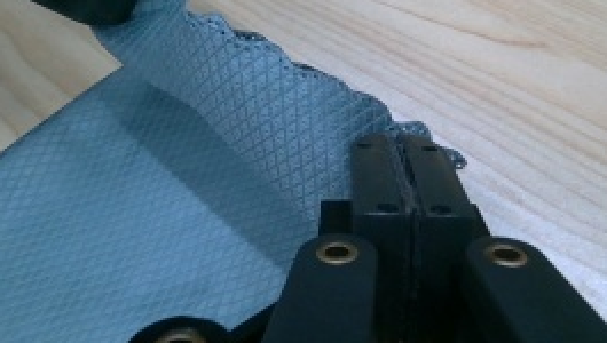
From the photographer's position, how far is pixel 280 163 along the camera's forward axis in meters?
0.109

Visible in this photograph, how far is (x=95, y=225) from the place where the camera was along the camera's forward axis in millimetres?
152

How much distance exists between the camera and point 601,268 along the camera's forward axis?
125 millimetres

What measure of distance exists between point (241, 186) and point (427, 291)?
0.079 m

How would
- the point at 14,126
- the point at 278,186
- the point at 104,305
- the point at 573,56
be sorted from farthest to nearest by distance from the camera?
the point at 14,126 > the point at 573,56 > the point at 104,305 > the point at 278,186

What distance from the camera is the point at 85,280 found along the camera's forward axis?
0.140 metres

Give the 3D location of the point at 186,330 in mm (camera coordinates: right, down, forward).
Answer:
(-14, 19, 62)

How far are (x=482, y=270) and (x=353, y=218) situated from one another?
0.021m

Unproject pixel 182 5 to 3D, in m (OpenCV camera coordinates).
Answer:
(-0.031, -0.043, 0.131)

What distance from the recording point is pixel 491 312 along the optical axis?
62 millimetres

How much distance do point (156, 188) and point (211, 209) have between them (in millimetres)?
22

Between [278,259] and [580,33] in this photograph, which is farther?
[580,33]

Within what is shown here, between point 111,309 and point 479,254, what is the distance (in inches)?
3.88

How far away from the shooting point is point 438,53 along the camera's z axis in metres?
0.164

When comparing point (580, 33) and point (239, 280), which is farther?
point (580, 33)

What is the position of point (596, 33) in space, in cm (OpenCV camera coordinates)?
(9.9, -4.7, 15.8)

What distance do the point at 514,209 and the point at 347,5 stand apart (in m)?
0.095

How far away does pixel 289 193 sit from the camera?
0.111m

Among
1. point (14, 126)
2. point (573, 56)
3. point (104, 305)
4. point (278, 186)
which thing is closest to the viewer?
point (278, 186)

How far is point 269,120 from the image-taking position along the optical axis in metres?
0.109

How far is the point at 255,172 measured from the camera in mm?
147

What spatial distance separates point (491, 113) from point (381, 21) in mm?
53

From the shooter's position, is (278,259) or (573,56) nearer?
(278,259)
